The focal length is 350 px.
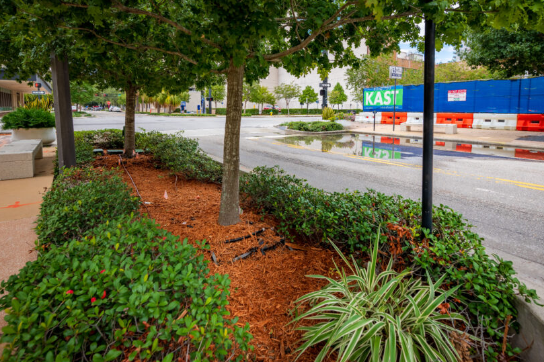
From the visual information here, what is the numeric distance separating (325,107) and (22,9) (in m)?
26.7

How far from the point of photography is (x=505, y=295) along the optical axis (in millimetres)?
2416

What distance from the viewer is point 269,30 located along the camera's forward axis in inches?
131

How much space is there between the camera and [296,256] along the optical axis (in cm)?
374

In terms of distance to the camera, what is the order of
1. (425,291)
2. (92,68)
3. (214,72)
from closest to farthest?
(425,291) → (214,72) → (92,68)

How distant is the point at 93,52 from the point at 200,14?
69.5 inches

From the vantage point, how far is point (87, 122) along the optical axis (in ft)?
115

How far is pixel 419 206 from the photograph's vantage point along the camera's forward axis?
3.70 m

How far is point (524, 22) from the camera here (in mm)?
3183

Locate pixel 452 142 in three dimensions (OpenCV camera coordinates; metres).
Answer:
(9.07, -1.97, 16.90)

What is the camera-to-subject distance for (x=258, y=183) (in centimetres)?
517

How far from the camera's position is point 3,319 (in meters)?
2.86

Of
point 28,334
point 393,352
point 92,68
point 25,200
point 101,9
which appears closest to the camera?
point 28,334

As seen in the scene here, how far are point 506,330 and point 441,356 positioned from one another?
55cm

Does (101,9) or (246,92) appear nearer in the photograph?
(101,9)

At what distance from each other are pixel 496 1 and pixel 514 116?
22071 mm

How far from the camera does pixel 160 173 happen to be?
7.87 m

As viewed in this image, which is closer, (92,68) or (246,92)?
(92,68)

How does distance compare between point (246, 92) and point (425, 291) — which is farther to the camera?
point (246, 92)

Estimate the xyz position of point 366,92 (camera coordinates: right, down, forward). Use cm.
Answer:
(720, -673, 2561)

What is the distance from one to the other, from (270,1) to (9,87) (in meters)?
53.7

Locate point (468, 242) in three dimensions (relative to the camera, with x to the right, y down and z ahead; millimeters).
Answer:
(1717, 532, 2959)

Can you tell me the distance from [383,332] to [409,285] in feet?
1.74
